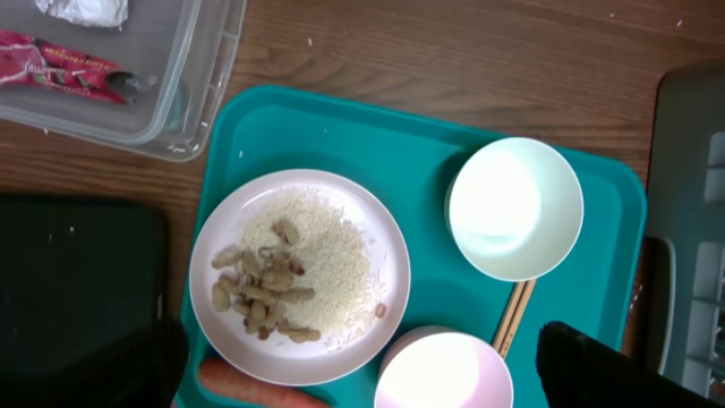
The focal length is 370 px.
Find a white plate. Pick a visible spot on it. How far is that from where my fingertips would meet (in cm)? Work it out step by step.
Where the fingertips would meet: pixel (359, 335), depth ≈ 9.5 cm
White plate: pixel (286, 363), depth ≈ 32.8 cm
Forward = object depth − fingertip depth = 32.8 − 9.5 = 23.3 cm
Right of the fingertips ≈ -6.8 cm
Down from the fingertips ≈ 10.7 cm
Straight-line distance = √(forward² + right² + down²) = √(23.3² + (-6.8)² + 10.7²) = 26.5 cm
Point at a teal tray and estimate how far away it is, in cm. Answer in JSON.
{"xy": [286, 128], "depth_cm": 32.5}
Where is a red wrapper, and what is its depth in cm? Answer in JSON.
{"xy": [39, 64], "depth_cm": 26.5}
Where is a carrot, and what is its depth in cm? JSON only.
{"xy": [222, 379], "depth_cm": 30.5}
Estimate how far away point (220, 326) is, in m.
0.315
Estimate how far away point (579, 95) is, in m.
0.359
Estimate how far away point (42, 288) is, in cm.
30.6
